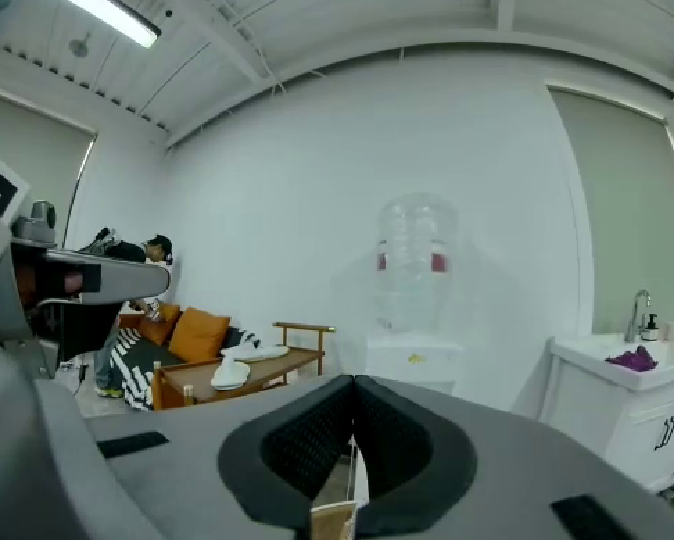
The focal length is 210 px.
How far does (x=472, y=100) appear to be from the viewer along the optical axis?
2.860 feet

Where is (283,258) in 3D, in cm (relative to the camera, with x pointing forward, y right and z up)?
(128.1, -32.9, 6.9)

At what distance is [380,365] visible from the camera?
55.5cm

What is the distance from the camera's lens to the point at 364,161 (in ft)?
3.67

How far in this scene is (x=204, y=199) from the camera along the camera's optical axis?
1.77 m

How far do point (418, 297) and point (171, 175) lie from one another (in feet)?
10.52

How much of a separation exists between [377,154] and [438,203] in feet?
2.11

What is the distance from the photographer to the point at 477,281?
817 mm

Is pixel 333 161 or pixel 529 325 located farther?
pixel 333 161

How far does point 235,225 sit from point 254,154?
1.956 ft

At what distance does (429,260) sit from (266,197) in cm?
121.3

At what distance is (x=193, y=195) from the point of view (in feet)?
6.17

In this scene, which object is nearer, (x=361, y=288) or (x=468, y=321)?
(x=468, y=321)

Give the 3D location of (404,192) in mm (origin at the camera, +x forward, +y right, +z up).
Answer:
(1004, 339, 400)

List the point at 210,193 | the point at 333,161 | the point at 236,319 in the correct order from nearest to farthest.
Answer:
the point at 333,161, the point at 236,319, the point at 210,193

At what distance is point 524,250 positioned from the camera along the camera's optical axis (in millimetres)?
734

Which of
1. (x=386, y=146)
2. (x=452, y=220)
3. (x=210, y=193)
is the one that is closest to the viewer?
(x=452, y=220)

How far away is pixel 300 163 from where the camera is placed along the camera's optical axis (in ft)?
4.32

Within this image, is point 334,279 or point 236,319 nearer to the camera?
point 334,279

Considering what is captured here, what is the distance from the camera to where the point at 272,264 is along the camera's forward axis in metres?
1.31

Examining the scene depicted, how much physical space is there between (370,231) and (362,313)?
422 mm

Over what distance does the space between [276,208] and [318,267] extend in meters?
0.52

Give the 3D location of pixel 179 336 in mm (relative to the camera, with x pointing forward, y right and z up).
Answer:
(1302, -1140, -470)
